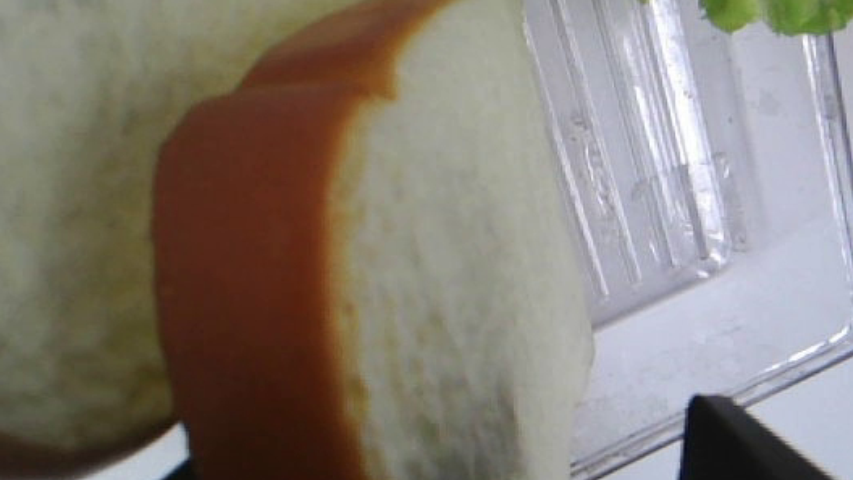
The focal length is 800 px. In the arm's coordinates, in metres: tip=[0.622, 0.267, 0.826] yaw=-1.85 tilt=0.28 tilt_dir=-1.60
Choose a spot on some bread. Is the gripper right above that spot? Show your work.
Bread: at (123, 7)
Where the gripper would land: (382, 262)
Error right in the picture ≈ -0.046 m
Error up in the picture ≈ 0.064 m
Picture right, in the arm's axes = (cos(yaw), sin(yaw)) = (cos(-1.85), sin(-1.85)) = (-0.276, -0.961)
Picture up, in the arm's axes = (-sin(yaw), cos(yaw)) = (0.961, -0.276)
Move = error right * picture right + error up * picture up = -0.046 * (-0.276, -0.961) + 0.064 * (0.961, -0.276) = (0.074, 0.027) m
New position = tip + move = (0.622, 0.267) + (0.074, 0.027) = (0.696, 0.294) m
Length of the move = sqrt(0.074^2 + 0.027^2) = 0.079 m
Lined up (within 0.02 m)? 0.079 >= 0.02, so no
